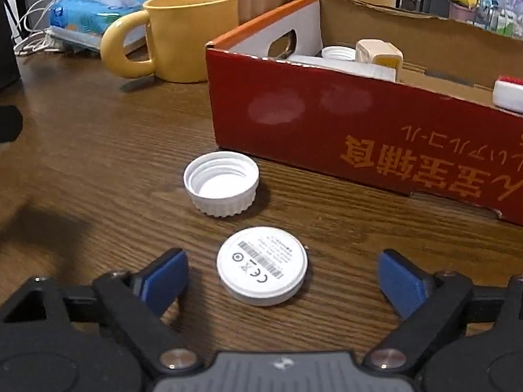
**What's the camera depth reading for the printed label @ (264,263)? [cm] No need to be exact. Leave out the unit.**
15

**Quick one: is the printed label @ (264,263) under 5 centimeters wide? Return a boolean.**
True

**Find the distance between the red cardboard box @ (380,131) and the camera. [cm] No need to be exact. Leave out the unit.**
18

